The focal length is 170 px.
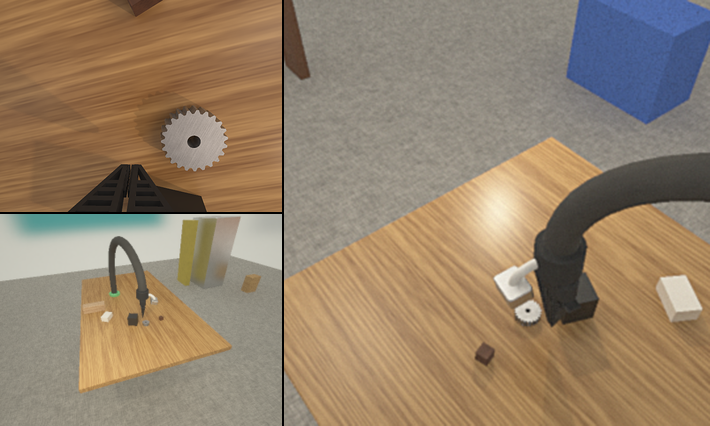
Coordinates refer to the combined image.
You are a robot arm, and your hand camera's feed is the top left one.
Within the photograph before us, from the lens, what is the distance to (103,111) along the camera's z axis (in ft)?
0.453

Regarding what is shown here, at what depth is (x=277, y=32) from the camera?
116mm

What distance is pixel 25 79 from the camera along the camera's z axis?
13.8 centimetres

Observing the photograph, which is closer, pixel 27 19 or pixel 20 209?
pixel 27 19

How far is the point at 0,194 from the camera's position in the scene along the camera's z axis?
0.538ft

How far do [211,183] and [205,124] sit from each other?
0.059 m

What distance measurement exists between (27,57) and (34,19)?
28mm

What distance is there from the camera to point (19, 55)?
134 mm

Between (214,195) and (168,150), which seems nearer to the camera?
(168,150)

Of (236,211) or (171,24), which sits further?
(236,211)

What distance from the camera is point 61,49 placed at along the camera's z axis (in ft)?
0.428

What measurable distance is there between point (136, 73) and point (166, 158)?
72 millimetres

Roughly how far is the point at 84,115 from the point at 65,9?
79mm

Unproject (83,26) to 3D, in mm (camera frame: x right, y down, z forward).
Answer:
(-41, -57, 126)

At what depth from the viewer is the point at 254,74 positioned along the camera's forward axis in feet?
0.403

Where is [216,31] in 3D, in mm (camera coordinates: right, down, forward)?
(52, -51, 119)

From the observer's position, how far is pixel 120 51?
127mm
